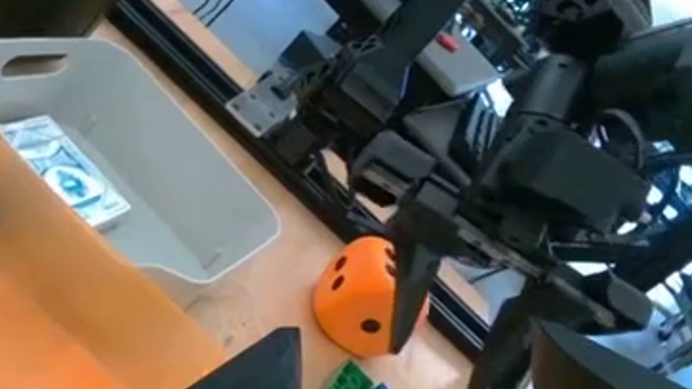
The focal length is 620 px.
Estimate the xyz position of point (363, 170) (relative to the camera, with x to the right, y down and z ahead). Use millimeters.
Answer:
(10, -13, 342)

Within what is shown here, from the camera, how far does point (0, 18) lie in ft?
1.47

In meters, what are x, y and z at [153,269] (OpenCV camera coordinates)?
(-0.108, 0.043, 0.347)

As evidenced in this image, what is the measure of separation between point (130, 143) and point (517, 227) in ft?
1.01

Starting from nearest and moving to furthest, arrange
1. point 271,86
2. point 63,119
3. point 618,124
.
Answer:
point 618,124
point 63,119
point 271,86

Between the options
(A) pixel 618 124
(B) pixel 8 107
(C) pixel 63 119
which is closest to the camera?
(A) pixel 618 124

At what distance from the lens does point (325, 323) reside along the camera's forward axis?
1.788ft

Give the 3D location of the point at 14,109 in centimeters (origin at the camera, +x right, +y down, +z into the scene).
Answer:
(-22.7, -5.8, 43.1)

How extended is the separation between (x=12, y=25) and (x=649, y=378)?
48.8 cm

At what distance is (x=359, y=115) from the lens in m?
0.65

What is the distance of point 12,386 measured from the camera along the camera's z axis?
320mm

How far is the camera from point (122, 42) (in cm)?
64.7

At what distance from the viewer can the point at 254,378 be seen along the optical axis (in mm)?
82

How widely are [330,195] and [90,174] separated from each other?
30.6cm

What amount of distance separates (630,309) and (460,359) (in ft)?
1.30

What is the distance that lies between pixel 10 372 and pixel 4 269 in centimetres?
6.6

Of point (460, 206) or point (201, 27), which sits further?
point (201, 27)

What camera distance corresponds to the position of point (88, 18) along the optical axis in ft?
1.60

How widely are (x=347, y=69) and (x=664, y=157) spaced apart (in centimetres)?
36.3

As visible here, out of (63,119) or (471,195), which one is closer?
(471,195)

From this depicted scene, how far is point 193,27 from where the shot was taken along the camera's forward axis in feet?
2.59

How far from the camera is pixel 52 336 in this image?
0.36 metres

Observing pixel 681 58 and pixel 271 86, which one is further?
pixel 271 86
